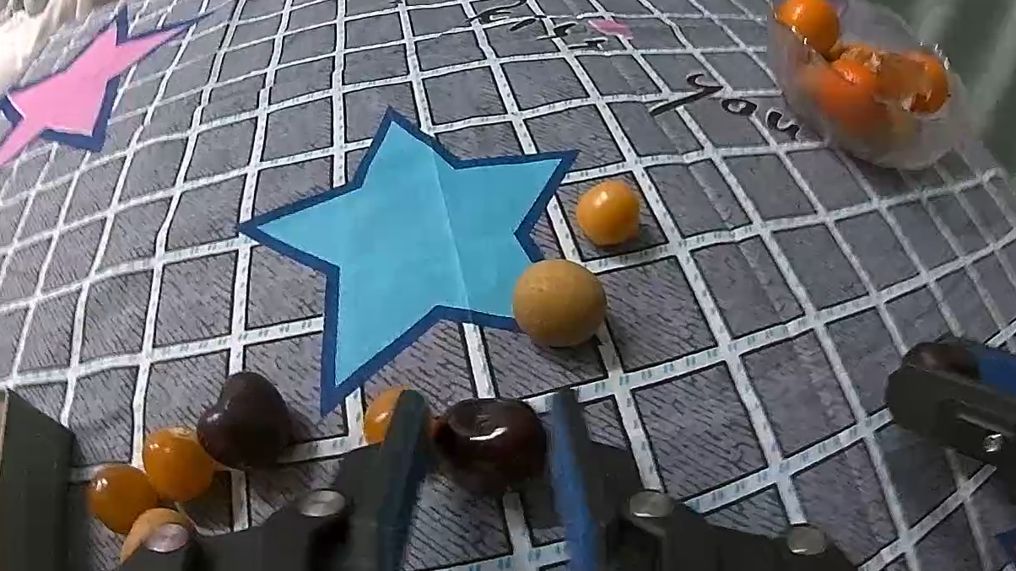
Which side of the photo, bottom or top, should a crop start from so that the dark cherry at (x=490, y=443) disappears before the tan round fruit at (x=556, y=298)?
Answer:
bottom
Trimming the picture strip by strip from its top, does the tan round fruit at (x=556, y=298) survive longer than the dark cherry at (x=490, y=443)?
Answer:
no
